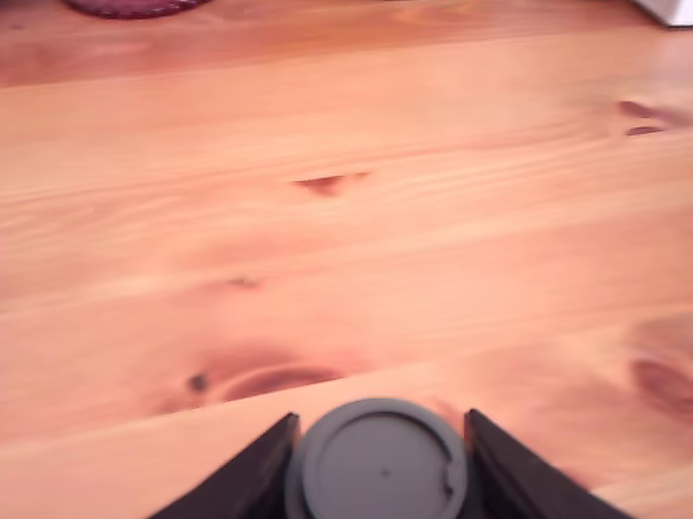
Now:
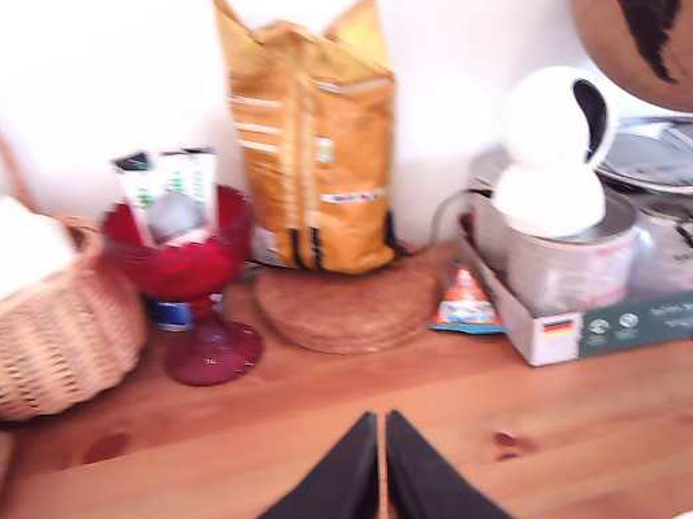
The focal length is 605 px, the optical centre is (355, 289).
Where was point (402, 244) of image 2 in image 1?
out of view
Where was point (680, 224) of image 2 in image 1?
out of view
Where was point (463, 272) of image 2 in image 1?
out of view
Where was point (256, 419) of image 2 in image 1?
[208, 63]
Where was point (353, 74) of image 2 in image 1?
out of view
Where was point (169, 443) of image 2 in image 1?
[53, 79]
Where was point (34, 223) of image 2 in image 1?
out of view
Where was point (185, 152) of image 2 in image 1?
out of view
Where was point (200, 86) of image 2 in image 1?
out of view
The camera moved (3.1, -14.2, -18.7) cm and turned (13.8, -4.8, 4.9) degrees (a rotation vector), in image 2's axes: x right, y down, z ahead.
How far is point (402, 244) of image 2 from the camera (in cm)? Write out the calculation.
Match in image 1: out of view, so can't triangulate
Depth by eye: about 66.2 cm
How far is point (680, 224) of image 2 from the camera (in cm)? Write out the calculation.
Match in image 1: out of view, so can't triangulate
Depth by eye: about 48.8 cm
